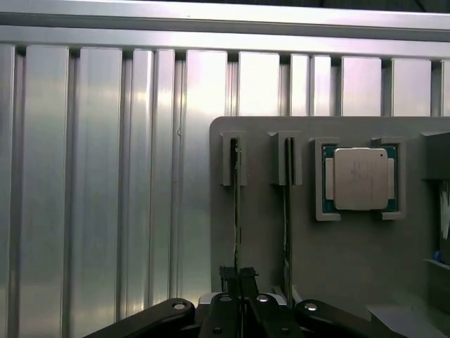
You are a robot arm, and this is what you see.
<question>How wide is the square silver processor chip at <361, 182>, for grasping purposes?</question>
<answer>The physical width of the square silver processor chip at <361, 182> comes out to 1.5 in.</answer>
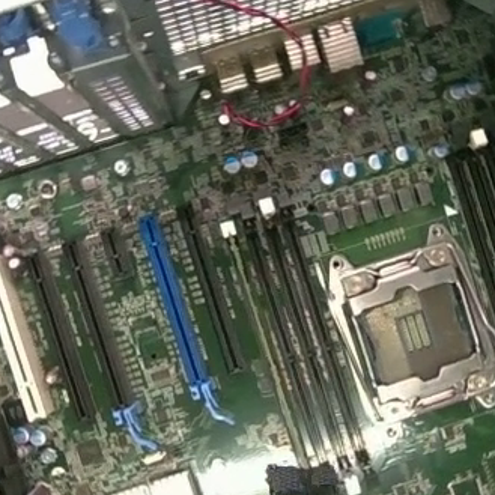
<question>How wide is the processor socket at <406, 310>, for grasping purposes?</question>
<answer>The physical width of the processor socket at <406, 310> comes out to 3.0 in.</answer>
